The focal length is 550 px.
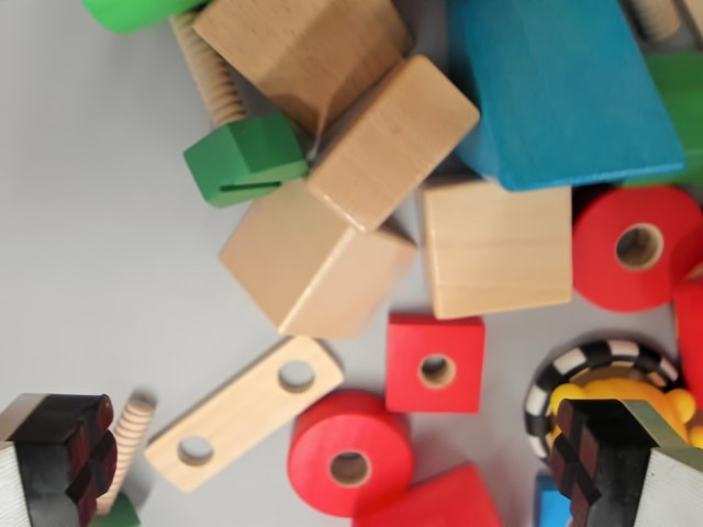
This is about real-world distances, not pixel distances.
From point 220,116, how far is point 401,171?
57 mm

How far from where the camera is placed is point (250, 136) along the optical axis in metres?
0.153

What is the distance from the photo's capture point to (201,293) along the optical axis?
202 mm

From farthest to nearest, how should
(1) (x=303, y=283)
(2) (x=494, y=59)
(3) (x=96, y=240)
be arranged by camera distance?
(3) (x=96, y=240) > (1) (x=303, y=283) > (2) (x=494, y=59)

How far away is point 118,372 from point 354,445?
0.303 ft

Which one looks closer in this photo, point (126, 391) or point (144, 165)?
point (144, 165)

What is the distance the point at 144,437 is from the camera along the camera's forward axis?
0.716 feet

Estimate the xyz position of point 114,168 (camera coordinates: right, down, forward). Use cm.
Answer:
(-8.2, -3.2, 18.7)

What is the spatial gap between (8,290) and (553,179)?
0.607 ft

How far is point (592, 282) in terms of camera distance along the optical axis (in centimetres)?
18.9

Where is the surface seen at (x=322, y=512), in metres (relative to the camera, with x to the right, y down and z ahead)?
(-0.014, 0.094, 0.213)

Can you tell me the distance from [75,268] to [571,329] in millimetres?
181

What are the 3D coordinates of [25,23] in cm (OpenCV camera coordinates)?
(-10.3, -7.4, 17.2)

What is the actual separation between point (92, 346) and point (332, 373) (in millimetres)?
89

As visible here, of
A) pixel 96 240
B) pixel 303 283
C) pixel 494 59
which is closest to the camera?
pixel 494 59

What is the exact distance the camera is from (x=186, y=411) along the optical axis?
216 millimetres

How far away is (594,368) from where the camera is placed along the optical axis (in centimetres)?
20.5

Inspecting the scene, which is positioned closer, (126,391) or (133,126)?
(133,126)

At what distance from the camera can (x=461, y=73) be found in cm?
16.1

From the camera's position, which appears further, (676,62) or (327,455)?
(327,455)

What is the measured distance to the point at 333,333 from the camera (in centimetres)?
19.6

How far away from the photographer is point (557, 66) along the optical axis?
14.5cm

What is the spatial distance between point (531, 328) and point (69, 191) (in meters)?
0.170
